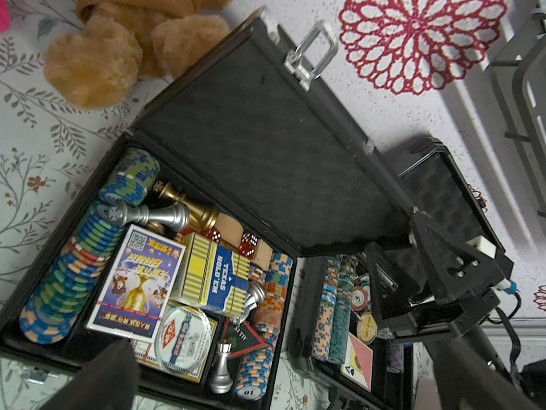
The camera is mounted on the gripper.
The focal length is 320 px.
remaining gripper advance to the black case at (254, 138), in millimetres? 231 millimetres.
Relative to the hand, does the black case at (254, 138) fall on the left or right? From what I can see, left.
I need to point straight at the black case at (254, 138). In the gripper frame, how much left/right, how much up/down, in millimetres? Move 39 millimetres to the left and 23 millimetres down.
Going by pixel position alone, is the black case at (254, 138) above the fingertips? Yes.
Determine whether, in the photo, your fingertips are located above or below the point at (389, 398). In the photo, the fingertips are above the point at (389, 398).
